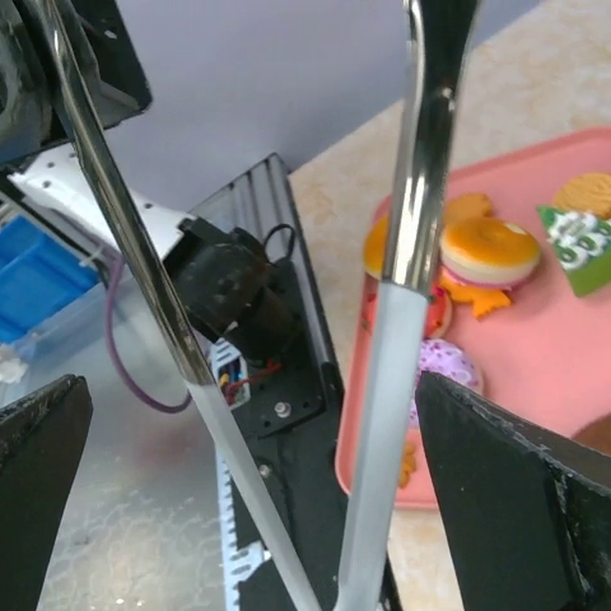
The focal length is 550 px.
- To close the horizontal gap between the purple donut at x=444, y=359 and the gripper by moving only the gripper, should it be shifted right or left?
= right
- To get the purple donut at x=444, y=359 closer to the gripper, should someone slide it right or left in the camera image?
= left
- If the pink plastic tray at x=575, y=359 were shoved to the right across the picture, would it head toward the edge or the middle?
= the edge
